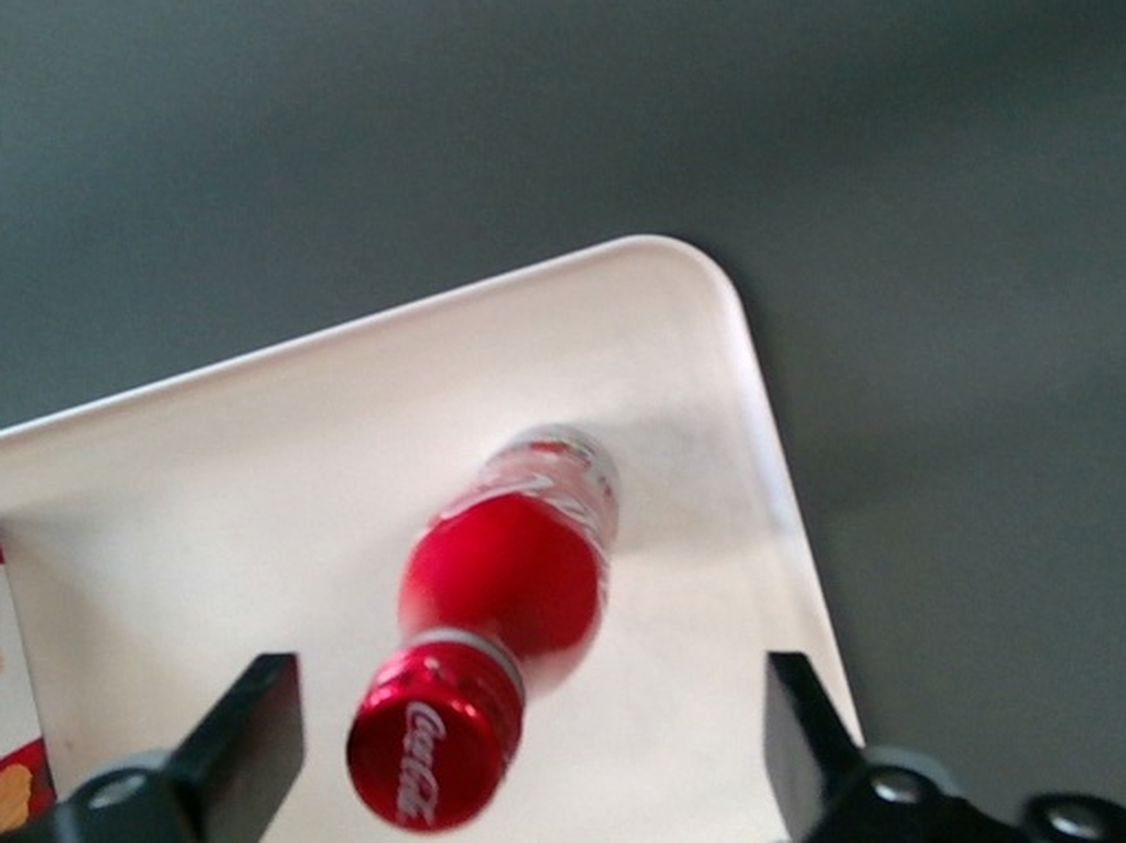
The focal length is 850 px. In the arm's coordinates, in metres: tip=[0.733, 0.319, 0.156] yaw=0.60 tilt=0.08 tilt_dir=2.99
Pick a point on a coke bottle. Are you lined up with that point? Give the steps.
Coke bottle: at (492, 622)
Where the gripper would land: (523, 673)
Offset right in the picture ≈ -0.008 m
Offset up in the picture ≈ 0.004 m
Picture right, in the arm's axes = (cos(yaw), sin(yaw)) = (cos(0.60), sin(0.60)) = (0.825, 0.565)
Picture up, in the arm's axes = (-sin(yaw), cos(yaw)) = (-0.565, 0.825)
Move = offset right · picture right + offset up · picture up = -0.008 · (0.825, 0.565) + 0.004 · (-0.565, 0.825) = (-0.009, -0.001) m
Target = tip + move = (0.733, 0.319) + (-0.009, -0.001) = (0.724, 0.318) m
Distance to move = √((-0.009)² + (-0.001)²) = 0.009 m
Lined up (within 0.02 m)? 0.009 < 0.02, so yes
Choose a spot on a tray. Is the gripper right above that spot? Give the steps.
Tray: at (260, 492)
Where the gripper would land: (523, 673)
Offset right in the picture ≈ -0.123 m
Offset up in the picture ≈ 0.001 m
Picture right, in the arm's axes = (cos(yaw), sin(yaw)) = (cos(0.60), sin(0.60)) = (0.825, 0.565)
Picture up, in the arm's axes = (-sin(yaw), cos(yaw)) = (-0.565, 0.825)
Move = offset right · picture right + offset up · picture up = -0.123 · (0.825, 0.565) + 0.001 · (-0.565, 0.825) = (-0.102, -0.069) m
Target = tip + move = (0.733, 0.319) + (-0.102, -0.069) = (0.631, 0.250) m
Distance to move = √((-0.102)² + (-0.069)²) = 0.123 m
Lined up (within 0.02 m)? 0.123 ≥ 0.02, so no
